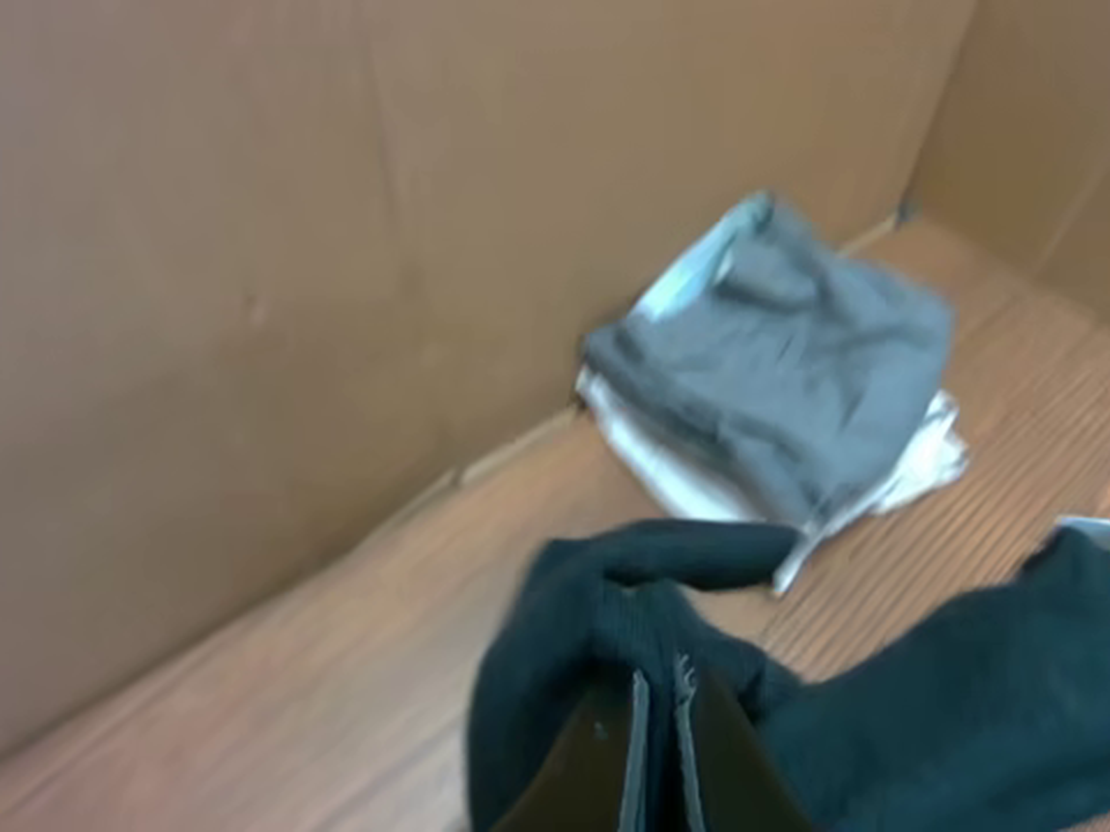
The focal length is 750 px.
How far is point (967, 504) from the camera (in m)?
0.682
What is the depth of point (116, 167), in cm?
32.7
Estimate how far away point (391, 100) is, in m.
0.405
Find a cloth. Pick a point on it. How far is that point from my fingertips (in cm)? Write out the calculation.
Where the fingertips would meet: pixel (659, 684), depth ≈ 9.5 cm
Cloth: pixel (780, 370), depth ≈ 67.0 cm
Ahead = object depth - fingertip depth = 67.0 - 9.5 = 57.5 cm
Right of the fingertips ≈ 10.2 cm
Down from the fingertips ≈ -7.6 cm
Total distance = √(ahead² + right² + down²) = √(57.5² + 10.2² + (-7.6)²) = 58.9 cm
